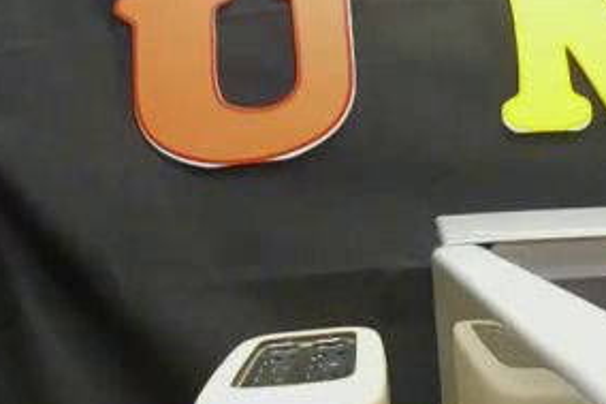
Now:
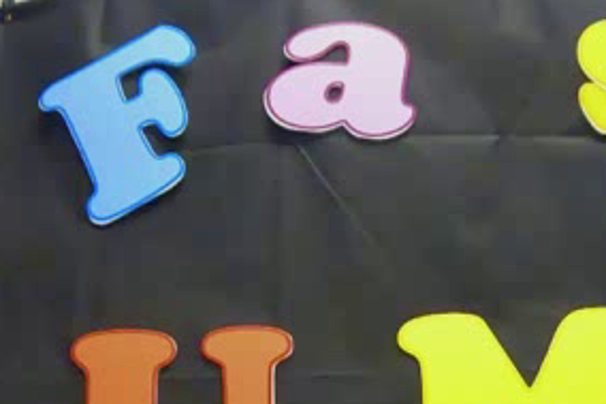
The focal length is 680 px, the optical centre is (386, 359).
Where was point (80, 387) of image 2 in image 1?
[125, 41]
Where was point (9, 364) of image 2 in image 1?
[41, 35]
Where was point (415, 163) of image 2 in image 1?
out of view
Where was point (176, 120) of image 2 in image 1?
out of view
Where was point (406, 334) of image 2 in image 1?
out of view
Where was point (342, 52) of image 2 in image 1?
out of view
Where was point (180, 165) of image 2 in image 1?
out of view
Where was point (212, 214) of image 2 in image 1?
out of view
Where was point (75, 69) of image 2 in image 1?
out of view
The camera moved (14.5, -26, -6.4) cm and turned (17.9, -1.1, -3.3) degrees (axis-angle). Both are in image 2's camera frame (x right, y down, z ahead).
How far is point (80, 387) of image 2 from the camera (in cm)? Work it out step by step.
Match in image 1: (125, 41)
Lens distortion: too large to triangulate
Depth by eye: about 90.0 cm
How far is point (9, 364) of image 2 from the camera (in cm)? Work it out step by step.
Match in image 1: (41, 35)
Lens distortion: too large to triangulate
Depth by eye: about 87.7 cm
